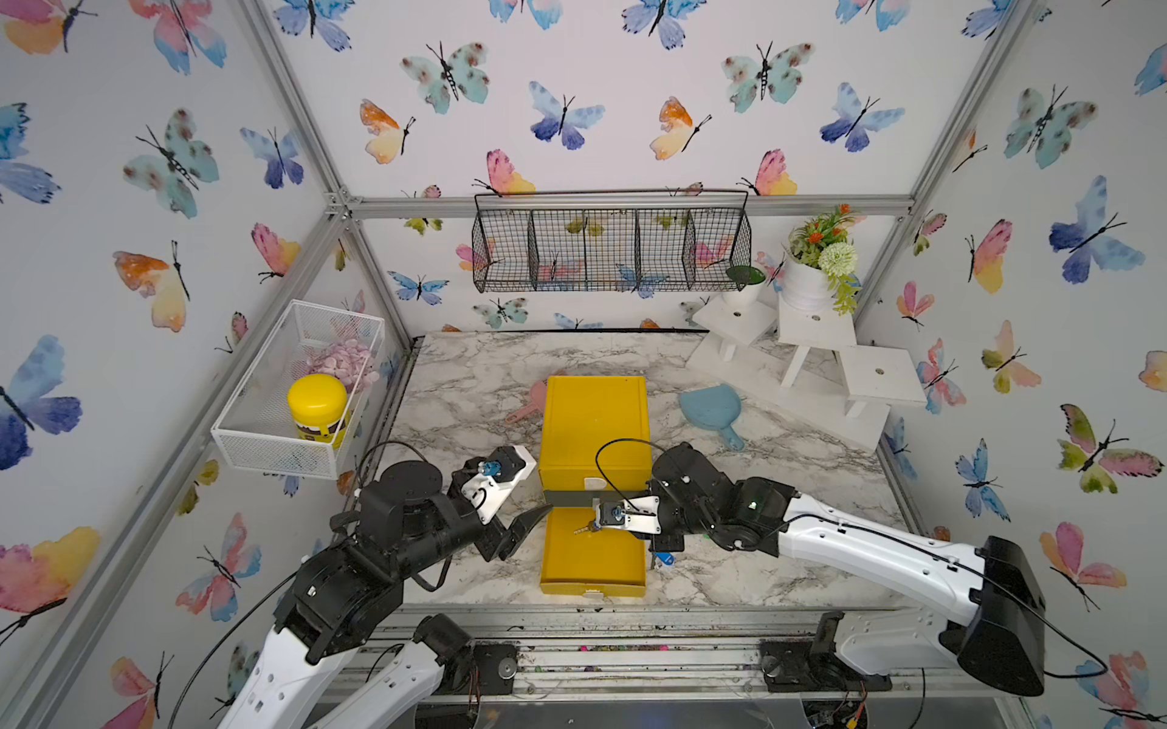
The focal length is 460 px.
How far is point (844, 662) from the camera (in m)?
0.63
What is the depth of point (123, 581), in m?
0.48
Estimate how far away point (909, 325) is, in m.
1.00
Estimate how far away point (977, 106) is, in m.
0.80
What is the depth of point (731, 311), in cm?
107.2
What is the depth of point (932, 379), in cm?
93.7
